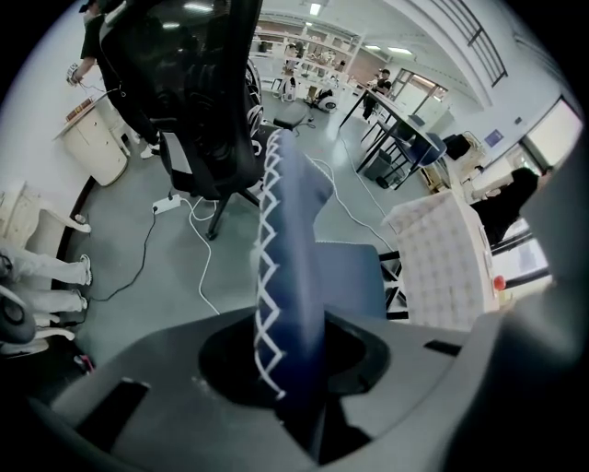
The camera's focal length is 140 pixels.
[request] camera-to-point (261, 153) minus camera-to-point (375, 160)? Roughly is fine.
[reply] approx. -68 centimeters
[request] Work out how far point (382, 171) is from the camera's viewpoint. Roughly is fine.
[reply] approx. 125 centimeters
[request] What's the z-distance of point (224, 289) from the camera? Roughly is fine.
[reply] approx. 72 centimeters
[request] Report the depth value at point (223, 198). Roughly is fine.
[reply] approx. 53 centimeters
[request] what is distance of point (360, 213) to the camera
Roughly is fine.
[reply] approx. 117 centimeters
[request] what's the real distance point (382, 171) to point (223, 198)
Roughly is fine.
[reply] approx. 154 centimeters
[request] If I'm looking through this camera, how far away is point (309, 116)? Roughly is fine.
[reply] approx. 174 centimeters
